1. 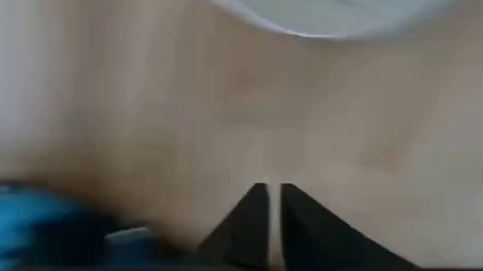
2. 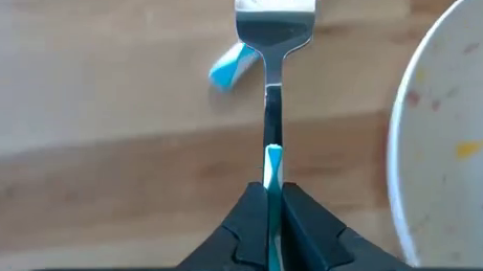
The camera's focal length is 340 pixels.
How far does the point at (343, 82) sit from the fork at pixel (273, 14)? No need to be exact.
around 6 cm

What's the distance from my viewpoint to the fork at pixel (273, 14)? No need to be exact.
around 11 cm

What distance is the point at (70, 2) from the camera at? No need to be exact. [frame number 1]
around 21 cm

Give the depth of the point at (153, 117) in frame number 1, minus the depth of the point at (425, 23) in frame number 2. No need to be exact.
7 cm

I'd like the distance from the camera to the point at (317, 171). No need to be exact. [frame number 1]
around 24 cm

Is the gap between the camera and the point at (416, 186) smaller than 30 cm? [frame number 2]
yes

